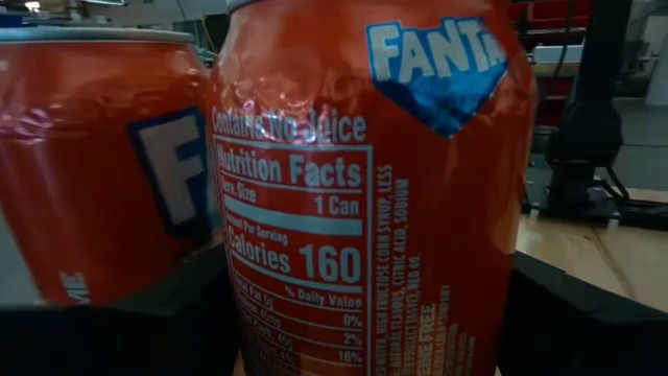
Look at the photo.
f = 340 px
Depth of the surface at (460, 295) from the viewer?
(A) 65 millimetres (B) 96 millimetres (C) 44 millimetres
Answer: (A)
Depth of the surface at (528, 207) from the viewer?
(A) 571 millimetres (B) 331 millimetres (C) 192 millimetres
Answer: (A)
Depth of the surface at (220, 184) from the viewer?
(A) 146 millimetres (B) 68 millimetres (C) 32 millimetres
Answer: (B)
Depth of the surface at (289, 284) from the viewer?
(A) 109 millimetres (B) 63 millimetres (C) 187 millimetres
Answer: (B)
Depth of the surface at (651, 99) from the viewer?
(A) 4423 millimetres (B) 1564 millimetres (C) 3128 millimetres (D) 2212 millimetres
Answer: (A)
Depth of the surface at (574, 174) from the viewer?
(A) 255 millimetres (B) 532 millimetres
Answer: (B)
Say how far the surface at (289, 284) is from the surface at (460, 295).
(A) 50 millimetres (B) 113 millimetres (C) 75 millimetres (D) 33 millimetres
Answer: (D)
